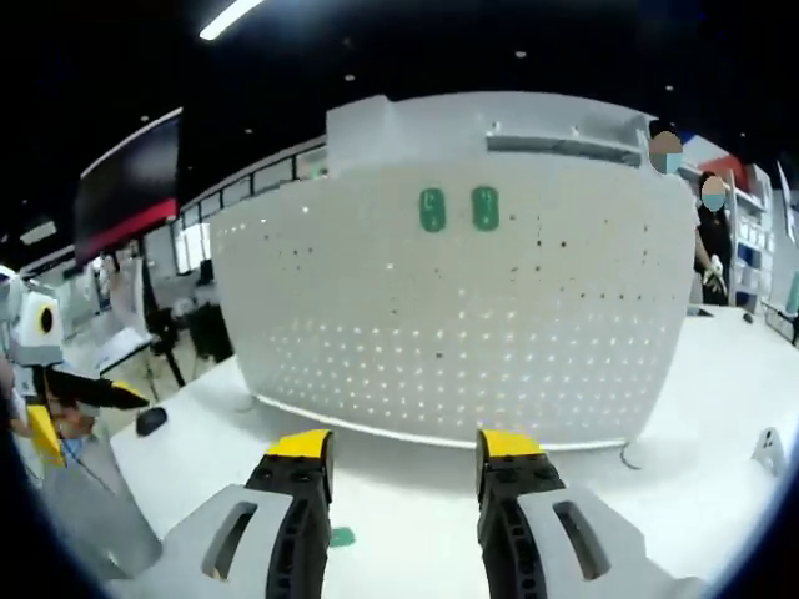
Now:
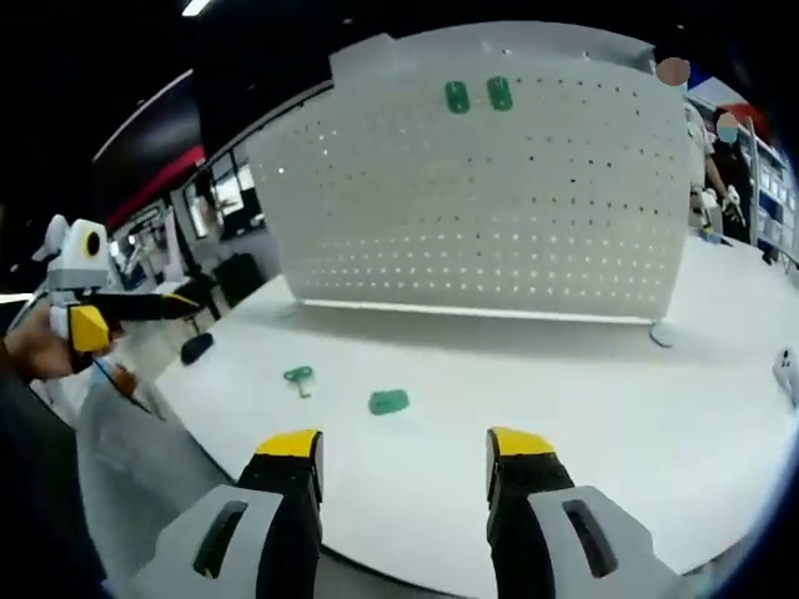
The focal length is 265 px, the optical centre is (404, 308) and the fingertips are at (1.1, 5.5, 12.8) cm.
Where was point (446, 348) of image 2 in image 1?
[394, 482]
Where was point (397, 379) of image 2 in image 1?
[345, 511]
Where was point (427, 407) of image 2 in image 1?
[374, 542]
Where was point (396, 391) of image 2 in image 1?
[342, 528]
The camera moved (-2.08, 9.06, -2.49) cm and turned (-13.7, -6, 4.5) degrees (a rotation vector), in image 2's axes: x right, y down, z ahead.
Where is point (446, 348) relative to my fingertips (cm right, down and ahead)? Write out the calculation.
Same point in image 1: (394, 482)
Lens distortion: too large to triangulate
Depth by eye: about 35.2 cm
Right of the camera = (x - centre x) * depth / focal length = (446 - 404) * 35.2 / 265 = 5.6 cm
Down from the camera = (y - centre y) * depth / focal length = (348 - 308) * 35.2 / 265 = 5.3 cm
From the fingertips = (right, down, depth) - fingertips = (5.6, 5.3, 35.2) - (1.1, 5.5, 12.8) = (4.5, -0.2, 22.4) cm
Between the fingers? no
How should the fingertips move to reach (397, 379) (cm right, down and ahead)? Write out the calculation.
Same point in image 1: (345, 511)
Lens distortion: too large to triangulate
Depth by eye: about 31.9 cm
Right of the camera: about -0.8 cm
Down from the camera: about 8.8 cm
From the fingertips = (right, down, depth) - fingertips = (-0.8, 8.8, 31.9) - (1.1, 5.5, 12.8) = (-1.9, 3.3, 19.1) cm
Between the fingers? no
